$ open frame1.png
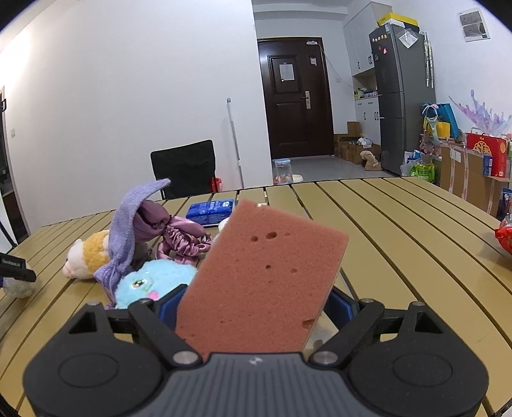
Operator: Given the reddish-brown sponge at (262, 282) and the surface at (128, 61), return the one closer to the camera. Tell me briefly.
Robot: the reddish-brown sponge at (262, 282)
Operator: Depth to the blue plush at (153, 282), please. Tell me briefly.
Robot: About 7 inches from the camera.
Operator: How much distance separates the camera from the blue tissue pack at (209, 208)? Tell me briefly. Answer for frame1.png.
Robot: Maybe 15 inches.
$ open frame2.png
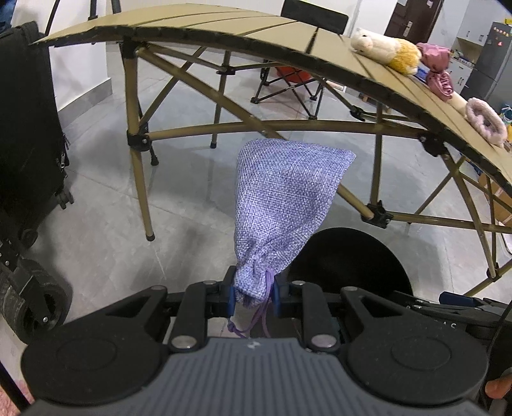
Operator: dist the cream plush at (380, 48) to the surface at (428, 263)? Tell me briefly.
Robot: Roughly 31 inches.
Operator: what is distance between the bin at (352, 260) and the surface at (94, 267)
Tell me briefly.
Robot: Just about 23 inches.
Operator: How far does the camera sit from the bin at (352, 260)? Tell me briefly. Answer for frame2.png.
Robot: Somewhere near 15 inches.
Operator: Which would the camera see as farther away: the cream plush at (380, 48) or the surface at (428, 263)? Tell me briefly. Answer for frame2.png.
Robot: That's the surface at (428, 263).
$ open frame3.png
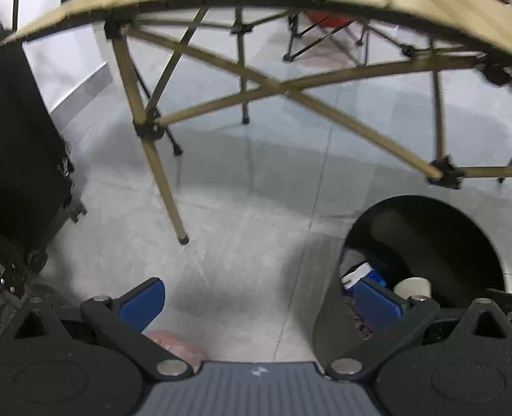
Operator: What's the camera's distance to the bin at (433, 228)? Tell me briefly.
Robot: It's roughly 14 inches from the lens.
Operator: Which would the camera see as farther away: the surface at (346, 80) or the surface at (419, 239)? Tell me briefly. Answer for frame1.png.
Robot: It's the surface at (346, 80).
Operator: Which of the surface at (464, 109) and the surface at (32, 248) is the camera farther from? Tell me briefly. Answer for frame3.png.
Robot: The surface at (464, 109) is further.
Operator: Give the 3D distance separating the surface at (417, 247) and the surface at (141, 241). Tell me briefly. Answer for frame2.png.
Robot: ~37 inches
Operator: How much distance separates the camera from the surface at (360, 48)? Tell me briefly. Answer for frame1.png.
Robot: Maybe 102 inches.
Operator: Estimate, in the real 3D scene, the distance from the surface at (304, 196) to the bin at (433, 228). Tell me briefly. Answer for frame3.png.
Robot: 14 inches
